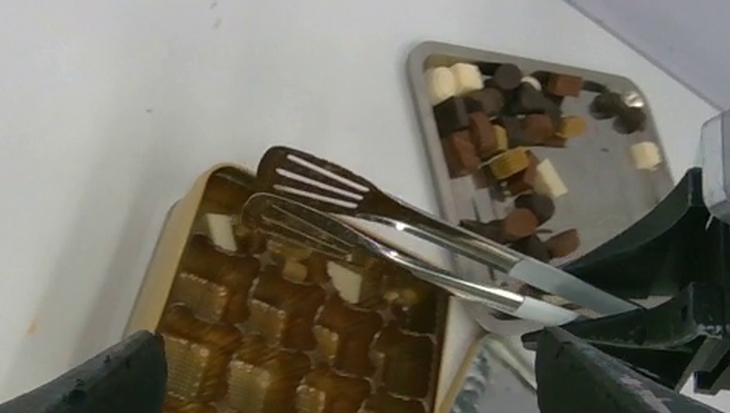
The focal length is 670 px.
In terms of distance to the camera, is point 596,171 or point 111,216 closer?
point 111,216

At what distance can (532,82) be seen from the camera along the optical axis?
64.4 centimetres

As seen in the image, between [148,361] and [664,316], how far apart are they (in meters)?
0.232

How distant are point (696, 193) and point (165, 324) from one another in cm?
26.5

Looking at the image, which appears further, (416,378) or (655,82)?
(655,82)

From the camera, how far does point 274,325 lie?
38.0 centimetres

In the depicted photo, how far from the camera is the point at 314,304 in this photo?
1.288ft

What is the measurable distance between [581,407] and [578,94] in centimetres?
63.8

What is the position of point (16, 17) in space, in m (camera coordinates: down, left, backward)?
(-0.110, 0.206, -0.396)

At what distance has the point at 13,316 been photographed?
337 mm

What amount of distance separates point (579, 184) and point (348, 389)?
367 mm

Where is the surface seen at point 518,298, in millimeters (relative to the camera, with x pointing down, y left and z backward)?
(47, -78, -339)

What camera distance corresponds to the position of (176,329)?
13.84 inches

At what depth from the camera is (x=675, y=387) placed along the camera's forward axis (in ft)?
1.028

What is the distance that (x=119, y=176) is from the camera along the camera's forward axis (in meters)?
0.396

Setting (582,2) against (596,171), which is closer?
(596,171)

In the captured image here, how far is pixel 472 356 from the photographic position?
0.498 m

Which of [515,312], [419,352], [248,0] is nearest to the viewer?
[515,312]

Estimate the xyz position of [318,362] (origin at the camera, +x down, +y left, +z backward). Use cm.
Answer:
(9.3, 2.8, -38.8)

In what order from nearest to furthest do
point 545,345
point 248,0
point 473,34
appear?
point 545,345
point 248,0
point 473,34

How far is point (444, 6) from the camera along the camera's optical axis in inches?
24.84

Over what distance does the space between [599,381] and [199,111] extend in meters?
0.377

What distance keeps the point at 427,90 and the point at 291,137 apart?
14.5cm
